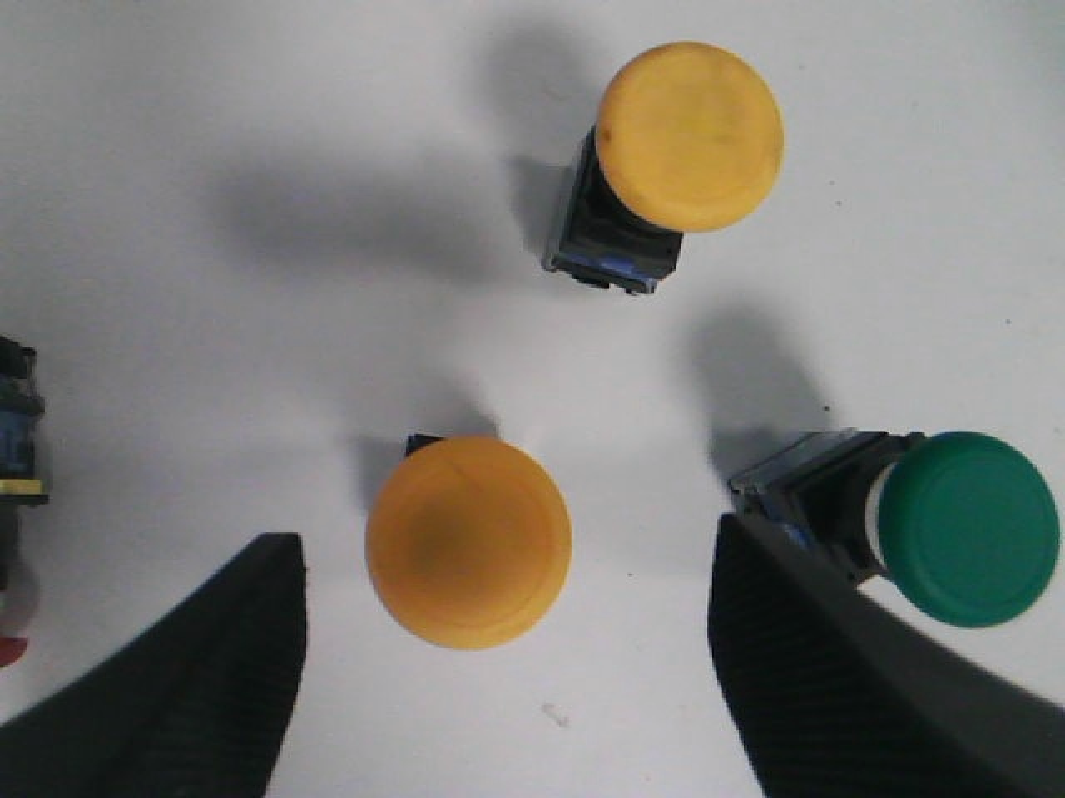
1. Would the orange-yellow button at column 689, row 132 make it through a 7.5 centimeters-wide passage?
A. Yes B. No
A
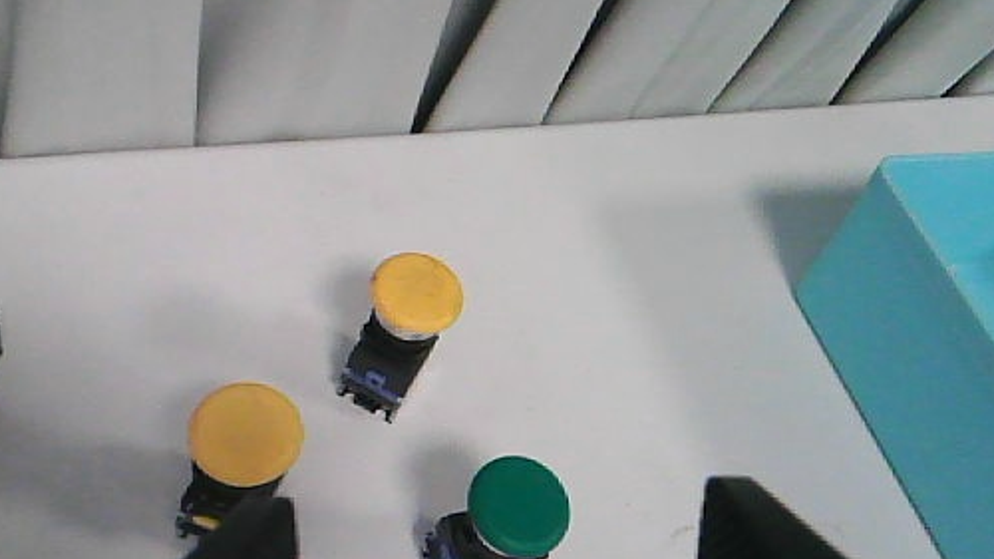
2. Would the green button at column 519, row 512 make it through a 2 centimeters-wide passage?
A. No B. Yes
A
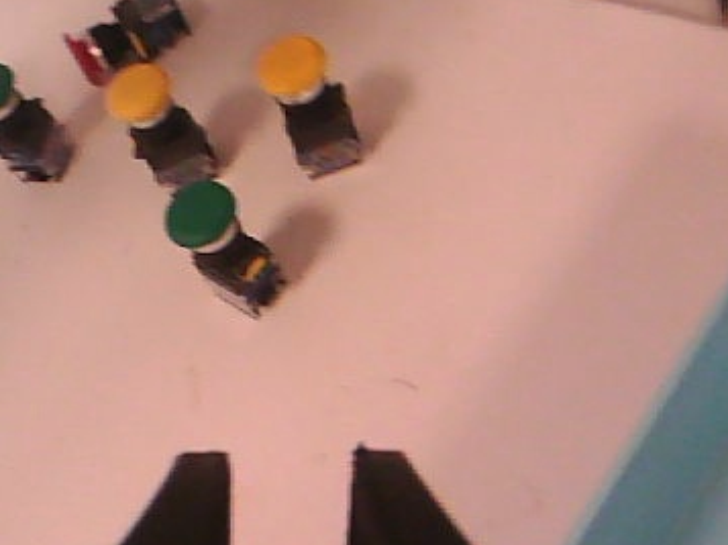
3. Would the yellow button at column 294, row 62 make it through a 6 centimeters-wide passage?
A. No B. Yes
B
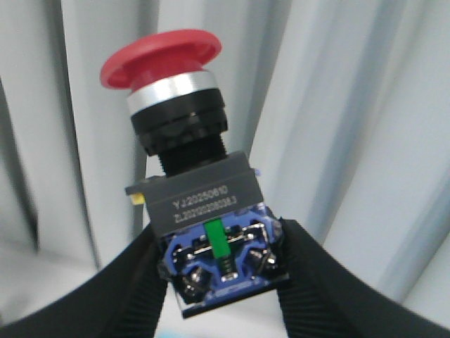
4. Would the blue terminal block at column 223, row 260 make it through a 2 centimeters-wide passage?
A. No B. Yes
A
